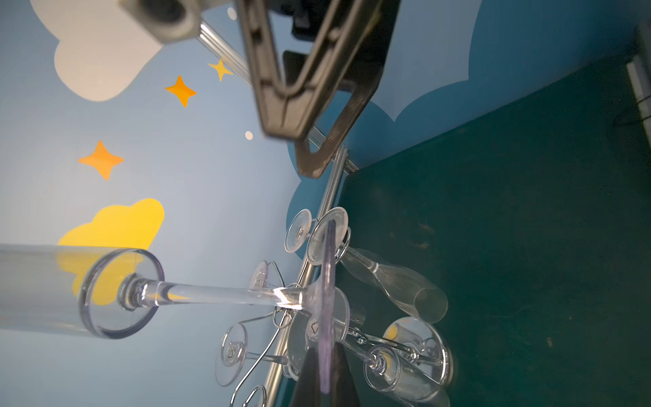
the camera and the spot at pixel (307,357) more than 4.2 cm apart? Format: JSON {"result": true}
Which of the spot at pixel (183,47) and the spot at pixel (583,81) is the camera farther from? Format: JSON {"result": "spot at pixel (183,47)"}
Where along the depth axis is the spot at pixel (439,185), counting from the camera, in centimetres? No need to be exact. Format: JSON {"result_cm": 58}
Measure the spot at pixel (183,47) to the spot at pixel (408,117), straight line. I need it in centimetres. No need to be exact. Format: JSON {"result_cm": 65}
